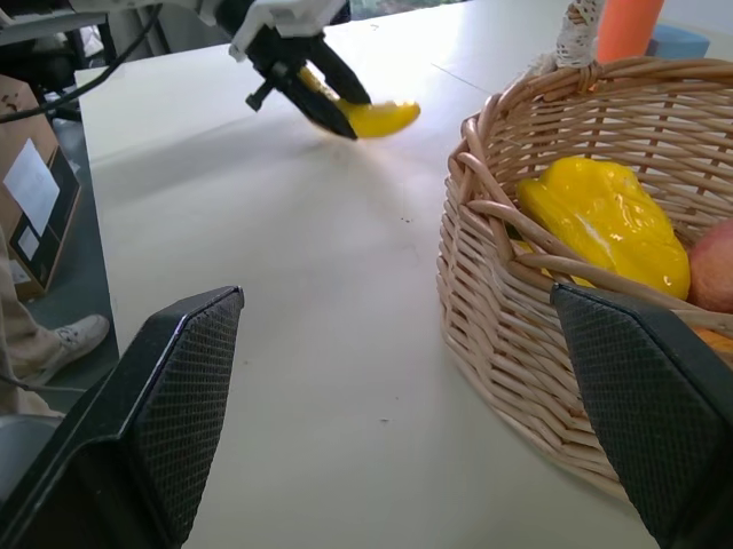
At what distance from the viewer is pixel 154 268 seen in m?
0.29

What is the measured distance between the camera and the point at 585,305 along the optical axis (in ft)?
0.29

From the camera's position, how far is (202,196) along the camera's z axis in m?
0.34

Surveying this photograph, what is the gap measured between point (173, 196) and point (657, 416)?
1.134ft

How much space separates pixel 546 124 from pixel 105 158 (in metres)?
0.37

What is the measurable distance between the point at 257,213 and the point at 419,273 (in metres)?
0.13

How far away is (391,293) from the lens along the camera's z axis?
0.831ft

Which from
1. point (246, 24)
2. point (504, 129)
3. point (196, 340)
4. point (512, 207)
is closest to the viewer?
point (196, 340)

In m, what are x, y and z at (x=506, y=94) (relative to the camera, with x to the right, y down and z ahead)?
(0.070, -0.087, 0.216)

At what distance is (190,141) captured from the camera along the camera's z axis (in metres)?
0.41

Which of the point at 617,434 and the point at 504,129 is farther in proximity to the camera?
the point at 504,129

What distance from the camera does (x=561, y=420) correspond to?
0.521 ft

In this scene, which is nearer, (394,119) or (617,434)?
(617,434)

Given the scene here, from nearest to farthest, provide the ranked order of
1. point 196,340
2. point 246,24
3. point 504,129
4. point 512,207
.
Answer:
point 196,340 → point 512,207 → point 504,129 → point 246,24

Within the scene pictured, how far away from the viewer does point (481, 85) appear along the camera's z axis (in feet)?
1.57

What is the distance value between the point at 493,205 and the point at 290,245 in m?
0.17

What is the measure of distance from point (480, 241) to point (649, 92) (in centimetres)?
15.7

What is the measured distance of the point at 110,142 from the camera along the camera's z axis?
0.42 m

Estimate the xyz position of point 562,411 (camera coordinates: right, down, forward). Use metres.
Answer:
(0.070, 0.048, 0.156)

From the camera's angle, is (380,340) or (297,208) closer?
(380,340)

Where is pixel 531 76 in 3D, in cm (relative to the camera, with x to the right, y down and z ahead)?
(8.7, -10.1, 22.9)

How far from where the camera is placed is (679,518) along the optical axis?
64 millimetres

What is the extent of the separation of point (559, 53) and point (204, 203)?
0.25m
